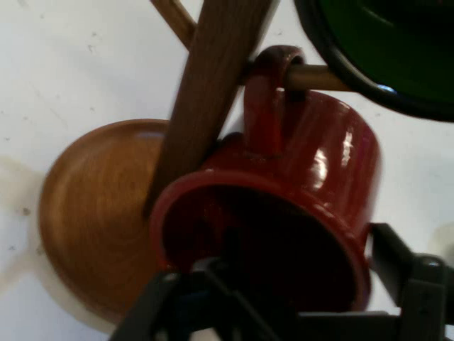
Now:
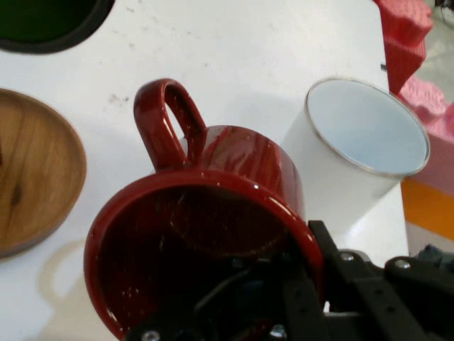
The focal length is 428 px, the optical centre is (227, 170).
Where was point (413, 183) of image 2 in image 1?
out of view
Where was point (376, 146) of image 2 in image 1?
out of view
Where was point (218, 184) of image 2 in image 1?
moved
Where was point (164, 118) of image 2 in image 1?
moved
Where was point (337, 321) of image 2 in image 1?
on the gripper
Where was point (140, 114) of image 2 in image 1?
moved
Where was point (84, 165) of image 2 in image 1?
hidden
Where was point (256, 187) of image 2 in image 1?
moved
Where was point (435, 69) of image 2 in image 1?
out of view
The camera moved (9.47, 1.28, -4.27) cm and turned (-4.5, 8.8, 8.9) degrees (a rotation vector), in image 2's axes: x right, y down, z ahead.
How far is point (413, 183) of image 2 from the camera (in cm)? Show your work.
In image 1: out of view, so can't triangulate
Depth by eye ≈ 126.1 cm
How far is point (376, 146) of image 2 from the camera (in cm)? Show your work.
In image 1: out of view, so can't triangulate
Depth by eye ≈ 38.2 cm
